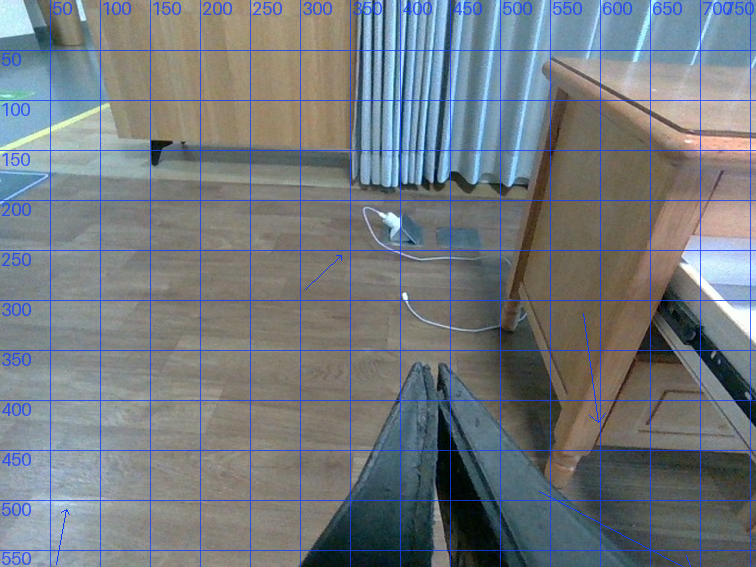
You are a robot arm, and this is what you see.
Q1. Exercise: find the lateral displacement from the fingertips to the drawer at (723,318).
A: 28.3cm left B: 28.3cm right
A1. B

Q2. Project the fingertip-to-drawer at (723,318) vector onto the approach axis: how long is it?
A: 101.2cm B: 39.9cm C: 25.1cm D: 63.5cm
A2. C

